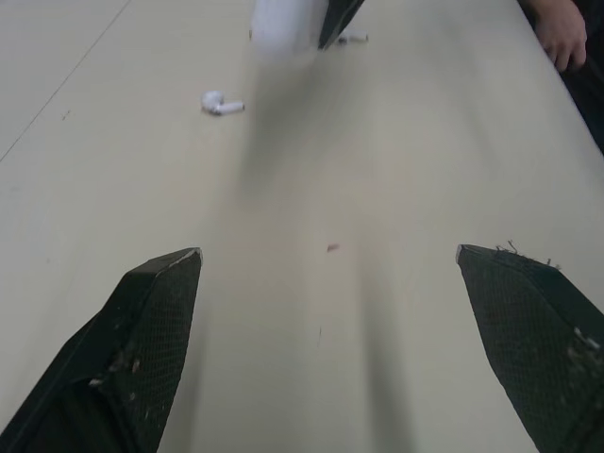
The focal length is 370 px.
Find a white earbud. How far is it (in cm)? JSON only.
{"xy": [212, 101], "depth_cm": 26.3}
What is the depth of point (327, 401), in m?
0.153
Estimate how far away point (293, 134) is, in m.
0.247
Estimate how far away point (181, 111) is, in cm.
26.3
